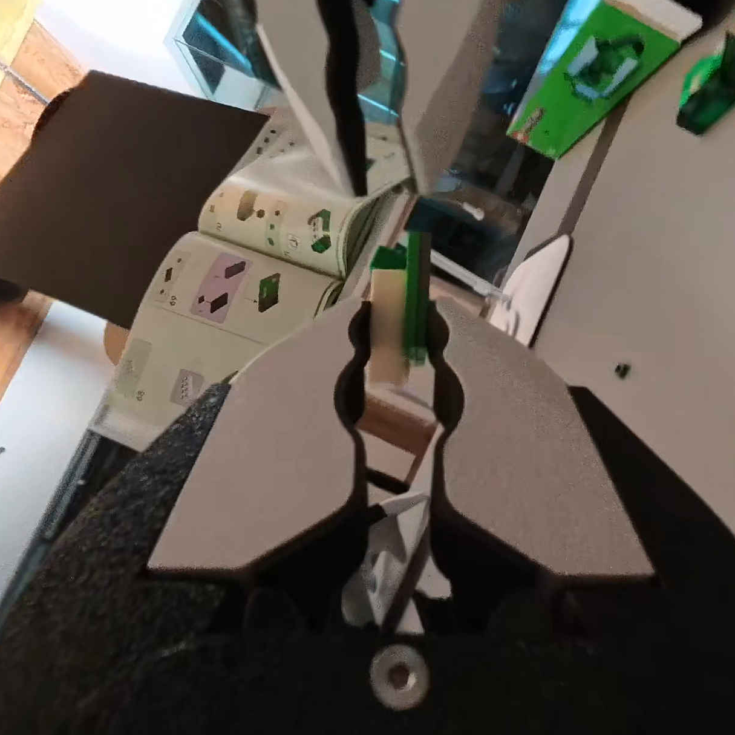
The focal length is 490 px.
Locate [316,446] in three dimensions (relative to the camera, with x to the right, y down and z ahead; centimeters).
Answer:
(-0.8, 1.3, 8.3)

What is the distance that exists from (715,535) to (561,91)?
53.5 cm

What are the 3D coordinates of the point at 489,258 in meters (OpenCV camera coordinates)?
(1.090, -0.982, 4.177)

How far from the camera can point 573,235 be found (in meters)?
0.429

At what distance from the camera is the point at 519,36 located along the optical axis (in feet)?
10.385

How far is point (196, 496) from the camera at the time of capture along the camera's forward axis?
0.248 ft

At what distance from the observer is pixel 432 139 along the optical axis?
0.130 m

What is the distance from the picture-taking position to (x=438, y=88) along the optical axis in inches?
4.74

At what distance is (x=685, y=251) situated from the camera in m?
0.244

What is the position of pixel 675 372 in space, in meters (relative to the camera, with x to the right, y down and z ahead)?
(0.141, 0.002, 0.214)

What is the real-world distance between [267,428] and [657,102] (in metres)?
0.439

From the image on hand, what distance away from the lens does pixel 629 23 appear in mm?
358

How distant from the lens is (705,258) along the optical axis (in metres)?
0.227

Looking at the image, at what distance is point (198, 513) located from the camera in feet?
0.239
